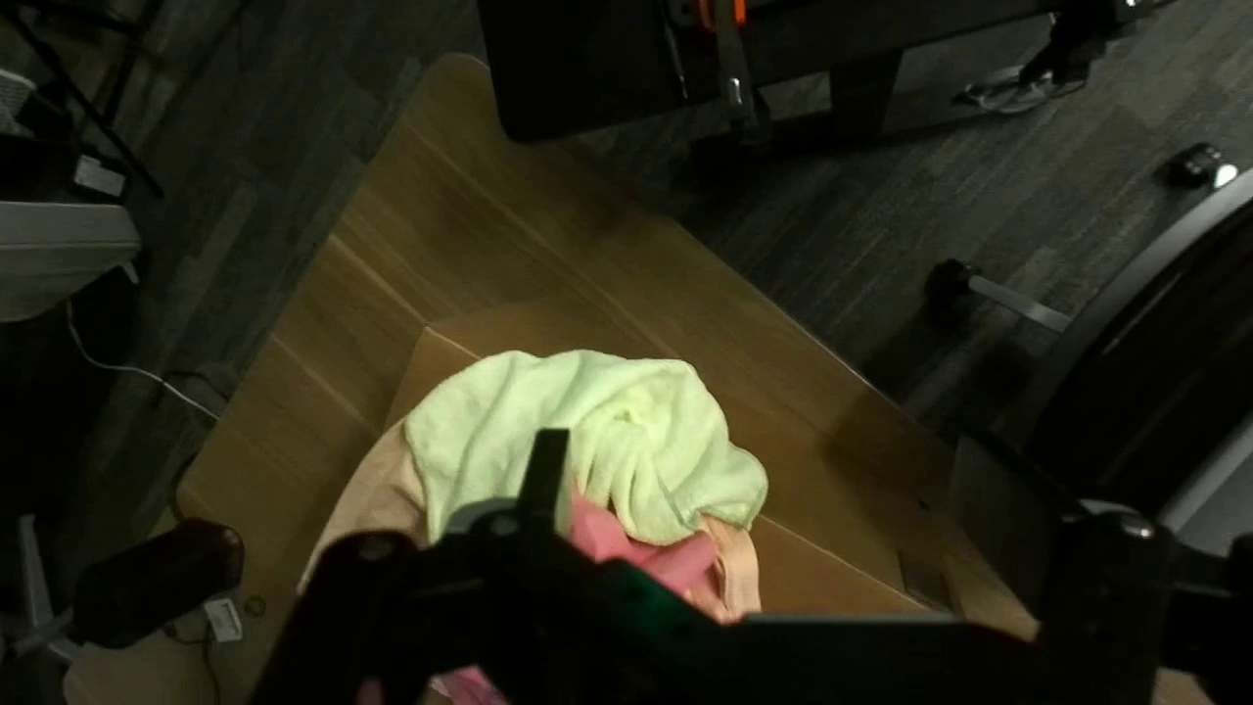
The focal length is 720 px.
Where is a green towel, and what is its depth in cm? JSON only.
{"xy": [659, 466], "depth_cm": 50.1}
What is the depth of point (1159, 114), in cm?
125.9
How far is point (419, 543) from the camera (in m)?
0.587
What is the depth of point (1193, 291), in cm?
82.1
